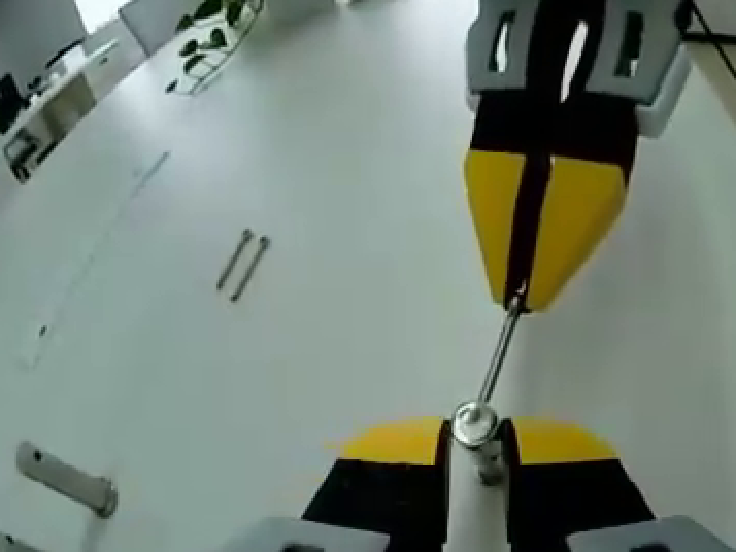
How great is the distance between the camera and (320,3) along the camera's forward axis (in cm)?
68.9

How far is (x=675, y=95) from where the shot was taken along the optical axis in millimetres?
99

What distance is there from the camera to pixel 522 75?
0.123 meters

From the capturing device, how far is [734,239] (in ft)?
0.571

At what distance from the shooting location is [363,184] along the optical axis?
0.999ft

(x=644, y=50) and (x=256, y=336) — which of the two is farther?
(x=256, y=336)

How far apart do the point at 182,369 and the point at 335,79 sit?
0.343 m

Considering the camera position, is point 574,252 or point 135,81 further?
point 135,81

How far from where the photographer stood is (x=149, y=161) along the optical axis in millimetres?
481

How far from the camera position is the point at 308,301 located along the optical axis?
0.252 meters

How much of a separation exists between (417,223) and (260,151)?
20.1 centimetres

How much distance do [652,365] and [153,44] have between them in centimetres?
162.0

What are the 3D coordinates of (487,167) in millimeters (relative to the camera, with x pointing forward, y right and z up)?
(129, 37, 34)

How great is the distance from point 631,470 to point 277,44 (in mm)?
712

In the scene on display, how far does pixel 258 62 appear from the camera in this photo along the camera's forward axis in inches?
23.19

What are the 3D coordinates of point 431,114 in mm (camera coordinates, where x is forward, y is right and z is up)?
(339, 50, 133)

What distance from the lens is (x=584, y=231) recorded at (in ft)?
0.365

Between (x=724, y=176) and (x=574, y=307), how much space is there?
14.5 centimetres

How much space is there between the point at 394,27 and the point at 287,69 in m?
0.154

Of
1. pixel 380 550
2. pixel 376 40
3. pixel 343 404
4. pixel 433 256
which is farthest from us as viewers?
pixel 376 40

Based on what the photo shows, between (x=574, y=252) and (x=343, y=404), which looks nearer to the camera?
(x=574, y=252)

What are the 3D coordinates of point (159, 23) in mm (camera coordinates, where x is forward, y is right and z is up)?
(1245, -804, 841)

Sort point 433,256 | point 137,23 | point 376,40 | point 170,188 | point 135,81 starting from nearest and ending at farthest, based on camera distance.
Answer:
point 433,256, point 170,188, point 376,40, point 135,81, point 137,23
